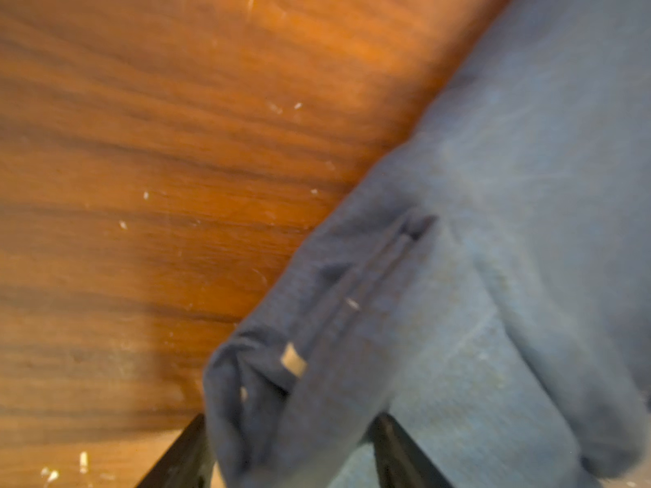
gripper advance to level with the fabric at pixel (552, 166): 1.2 inches
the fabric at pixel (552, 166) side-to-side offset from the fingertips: right: 3.4 inches
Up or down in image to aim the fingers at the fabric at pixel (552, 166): up
